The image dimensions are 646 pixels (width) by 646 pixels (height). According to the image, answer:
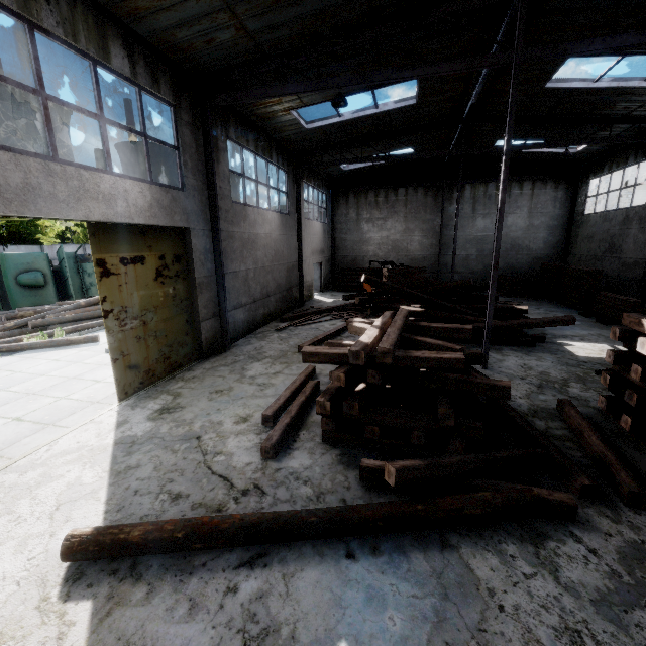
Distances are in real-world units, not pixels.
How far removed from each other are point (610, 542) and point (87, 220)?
31.1 ft

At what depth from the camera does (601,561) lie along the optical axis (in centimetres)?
348

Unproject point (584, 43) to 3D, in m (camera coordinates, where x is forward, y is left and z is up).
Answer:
(6.78, -5.50, 5.86)

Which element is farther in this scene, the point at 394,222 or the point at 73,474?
the point at 394,222

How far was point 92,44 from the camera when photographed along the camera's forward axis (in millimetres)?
6039

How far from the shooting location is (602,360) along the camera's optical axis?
9250mm

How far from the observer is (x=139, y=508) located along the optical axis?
4305 mm

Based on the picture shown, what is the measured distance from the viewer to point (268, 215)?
45.5ft

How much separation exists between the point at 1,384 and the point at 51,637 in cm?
849

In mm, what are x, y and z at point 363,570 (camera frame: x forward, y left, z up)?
(3430, -434, -2631)

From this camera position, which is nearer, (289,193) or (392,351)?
(392,351)

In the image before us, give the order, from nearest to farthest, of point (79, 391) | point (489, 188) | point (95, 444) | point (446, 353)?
1. point (446, 353)
2. point (95, 444)
3. point (79, 391)
4. point (489, 188)

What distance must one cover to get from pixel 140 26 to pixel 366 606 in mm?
10656

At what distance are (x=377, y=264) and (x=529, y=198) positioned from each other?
1074 cm

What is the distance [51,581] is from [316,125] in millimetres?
14813

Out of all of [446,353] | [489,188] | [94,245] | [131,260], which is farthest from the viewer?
[489,188]

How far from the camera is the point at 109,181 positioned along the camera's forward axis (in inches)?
256

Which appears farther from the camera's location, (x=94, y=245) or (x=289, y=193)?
(x=289, y=193)

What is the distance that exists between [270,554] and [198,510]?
1.23 meters

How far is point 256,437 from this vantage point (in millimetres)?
5844

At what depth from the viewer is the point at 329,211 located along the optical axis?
24.1 meters

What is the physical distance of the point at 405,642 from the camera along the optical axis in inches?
111

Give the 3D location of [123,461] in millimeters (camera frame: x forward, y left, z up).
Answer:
(5246, 3238, -2254)
